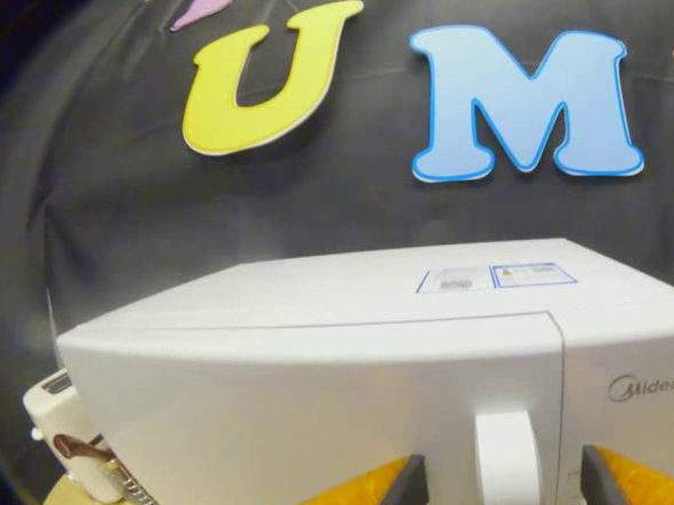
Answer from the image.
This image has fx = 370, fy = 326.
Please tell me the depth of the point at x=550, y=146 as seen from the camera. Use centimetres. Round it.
46 centimeters
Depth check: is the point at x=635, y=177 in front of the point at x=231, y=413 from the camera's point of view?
no
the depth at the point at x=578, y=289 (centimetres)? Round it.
15 centimeters
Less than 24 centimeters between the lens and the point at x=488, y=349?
yes
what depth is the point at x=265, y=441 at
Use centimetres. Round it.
16 centimeters
